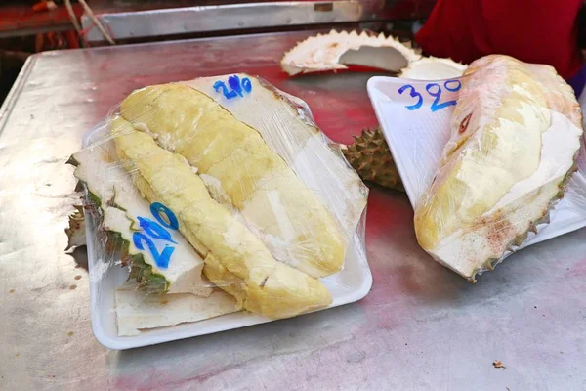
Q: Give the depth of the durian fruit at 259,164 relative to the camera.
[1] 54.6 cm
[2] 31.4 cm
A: [1] 54.6 cm
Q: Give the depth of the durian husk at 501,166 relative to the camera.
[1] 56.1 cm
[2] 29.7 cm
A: [1] 56.1 cm
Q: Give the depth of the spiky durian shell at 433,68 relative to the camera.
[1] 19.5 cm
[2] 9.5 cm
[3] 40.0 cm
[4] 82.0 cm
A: [4] 82.0 cm
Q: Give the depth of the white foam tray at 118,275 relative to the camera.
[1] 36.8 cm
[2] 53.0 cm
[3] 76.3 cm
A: [2] 53.0 cm
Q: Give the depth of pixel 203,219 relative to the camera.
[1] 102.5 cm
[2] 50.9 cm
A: [2] 50.9 cm
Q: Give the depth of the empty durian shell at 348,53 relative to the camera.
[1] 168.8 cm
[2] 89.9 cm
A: [2] 89.9 cm
